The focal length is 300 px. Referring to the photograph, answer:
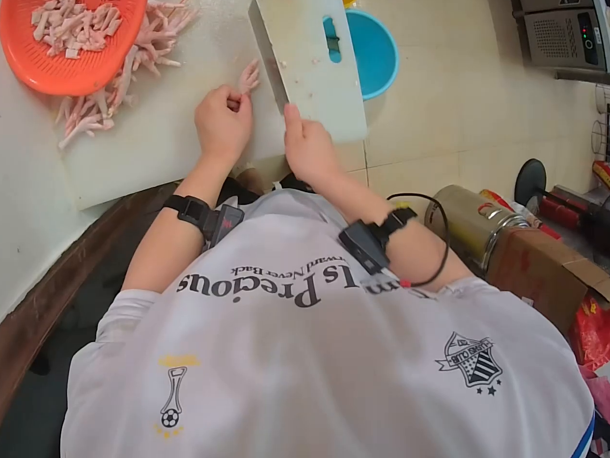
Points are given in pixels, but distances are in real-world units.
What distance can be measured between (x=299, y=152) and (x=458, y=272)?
0.276 meters

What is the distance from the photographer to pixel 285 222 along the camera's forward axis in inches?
15.33

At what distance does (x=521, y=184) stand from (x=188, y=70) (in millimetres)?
2361

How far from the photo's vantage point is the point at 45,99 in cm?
35.4

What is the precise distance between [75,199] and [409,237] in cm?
60.3

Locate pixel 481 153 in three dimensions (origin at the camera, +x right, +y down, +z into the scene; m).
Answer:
(1.150, -0.477, 1.627)

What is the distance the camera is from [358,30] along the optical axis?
0.856 m

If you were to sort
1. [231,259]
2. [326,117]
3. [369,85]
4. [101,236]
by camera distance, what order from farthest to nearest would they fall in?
[369,85], [101,236], [326,117], [231,259]

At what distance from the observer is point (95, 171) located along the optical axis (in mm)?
457

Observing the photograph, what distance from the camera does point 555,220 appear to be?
5.550 feet

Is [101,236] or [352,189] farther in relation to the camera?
[101,236]

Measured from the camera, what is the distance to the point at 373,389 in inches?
6.43

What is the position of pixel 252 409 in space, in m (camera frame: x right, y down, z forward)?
(-0.030, 0.111, 0.156)

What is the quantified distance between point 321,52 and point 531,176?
7.594 feet

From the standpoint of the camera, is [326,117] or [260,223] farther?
[326,117]

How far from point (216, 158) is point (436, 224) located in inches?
61.33

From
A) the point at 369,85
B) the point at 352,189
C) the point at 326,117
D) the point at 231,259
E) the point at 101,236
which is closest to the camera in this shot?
the point at 231,259

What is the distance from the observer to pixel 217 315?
23.3cm

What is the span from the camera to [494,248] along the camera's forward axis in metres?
1.158

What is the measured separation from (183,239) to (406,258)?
28.5cm

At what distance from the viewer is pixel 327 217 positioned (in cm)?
50.5

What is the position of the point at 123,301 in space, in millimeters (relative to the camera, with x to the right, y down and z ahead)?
(-211, 87, 293)

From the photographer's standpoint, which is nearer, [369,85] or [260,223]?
[260,223]
